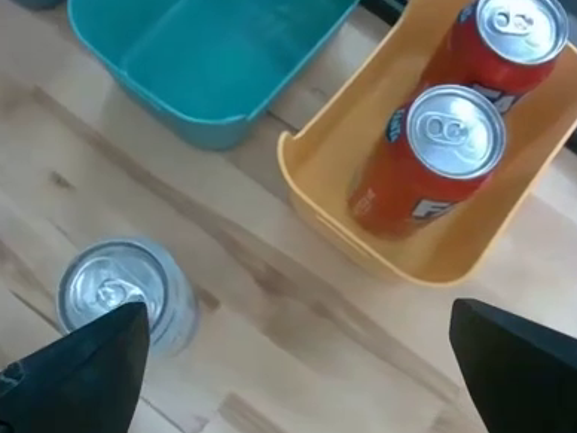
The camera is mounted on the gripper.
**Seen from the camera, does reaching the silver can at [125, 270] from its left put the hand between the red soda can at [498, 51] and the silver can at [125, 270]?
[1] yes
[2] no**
[2] no

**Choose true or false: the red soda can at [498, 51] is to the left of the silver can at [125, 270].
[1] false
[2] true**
[1] false

